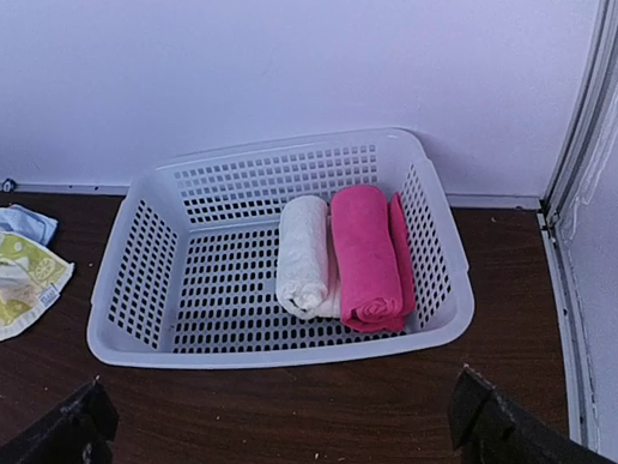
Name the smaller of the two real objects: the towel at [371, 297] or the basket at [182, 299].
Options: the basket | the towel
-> the towel
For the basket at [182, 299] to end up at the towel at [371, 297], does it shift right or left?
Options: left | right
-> right
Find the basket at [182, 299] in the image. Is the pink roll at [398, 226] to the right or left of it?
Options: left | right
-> right
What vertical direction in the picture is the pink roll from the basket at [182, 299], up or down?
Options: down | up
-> up
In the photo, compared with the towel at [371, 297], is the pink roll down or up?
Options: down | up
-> up
